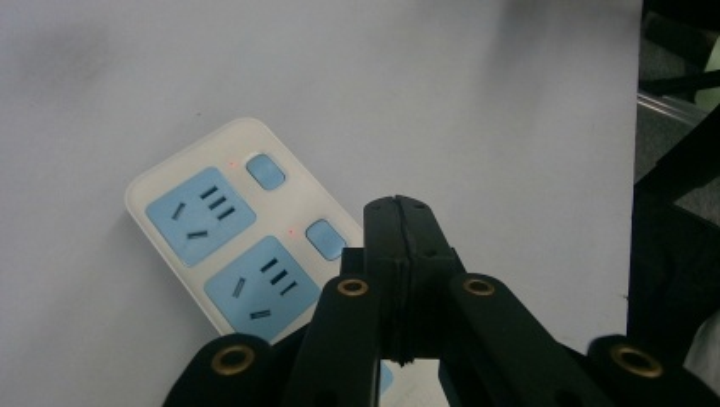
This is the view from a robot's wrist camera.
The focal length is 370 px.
Suppose a half-photo thumbnail must exclude the outermost blue socket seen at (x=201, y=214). Which half, left or right, should it show?
right
Which way should the camera pan to bring the outermost blue socket to the middle of the frame: left or right?
left
